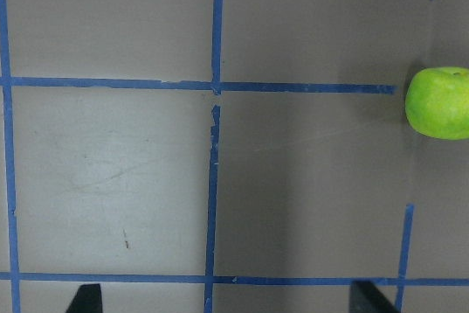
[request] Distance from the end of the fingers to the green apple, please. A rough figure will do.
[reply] 352 millimeters.
